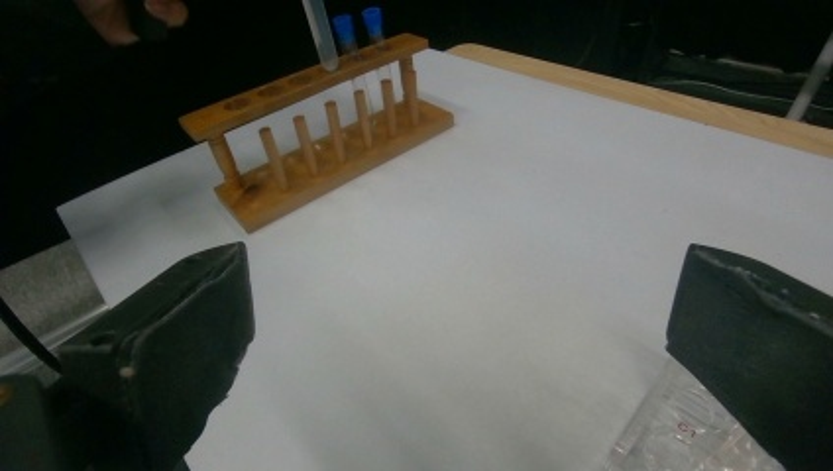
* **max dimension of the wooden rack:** 8.2 inches
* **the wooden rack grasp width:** 4.0 inches
